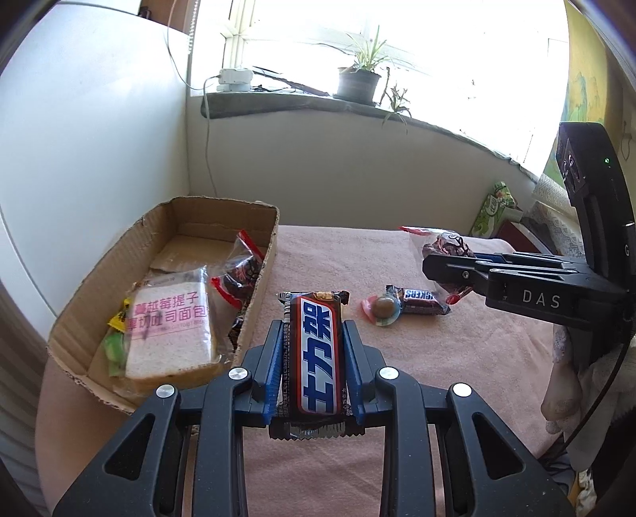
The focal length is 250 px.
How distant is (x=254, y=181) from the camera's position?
2.337 ft

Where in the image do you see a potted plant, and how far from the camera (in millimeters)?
(358, 80), 577 millimeters

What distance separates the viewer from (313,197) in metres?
0.775

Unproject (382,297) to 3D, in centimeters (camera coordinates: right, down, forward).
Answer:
(7.8, 3.7, 26.4)

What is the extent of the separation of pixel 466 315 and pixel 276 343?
0.289 m

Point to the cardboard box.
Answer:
(99, 286)

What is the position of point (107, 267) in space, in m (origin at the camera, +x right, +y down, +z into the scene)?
(-0.215, 0.003, 0.189)

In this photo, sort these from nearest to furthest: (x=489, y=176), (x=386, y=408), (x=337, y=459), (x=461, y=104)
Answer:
1. (x=386, y=408)
2. (x=337, y=459)
3. (x=489, y=176)
4. (x=461, y=104)

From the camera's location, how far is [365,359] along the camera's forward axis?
8.5 cm

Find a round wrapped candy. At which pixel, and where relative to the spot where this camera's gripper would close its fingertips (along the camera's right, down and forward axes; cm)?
[384,308], offset (7.8, 1.4, 12.7)

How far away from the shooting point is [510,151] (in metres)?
1.444

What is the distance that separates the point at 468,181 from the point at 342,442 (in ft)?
3.325

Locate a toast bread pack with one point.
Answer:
(171, 330)

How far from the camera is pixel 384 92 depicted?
0.531 meters

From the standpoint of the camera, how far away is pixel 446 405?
0.062m

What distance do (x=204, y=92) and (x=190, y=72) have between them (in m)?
0.110

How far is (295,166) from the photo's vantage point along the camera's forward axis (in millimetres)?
703

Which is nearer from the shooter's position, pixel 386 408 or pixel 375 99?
pixel 386 408

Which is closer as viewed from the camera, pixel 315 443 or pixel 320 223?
pixel 315 443

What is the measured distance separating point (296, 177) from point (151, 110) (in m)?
0.473

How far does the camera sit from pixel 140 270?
24.5cm
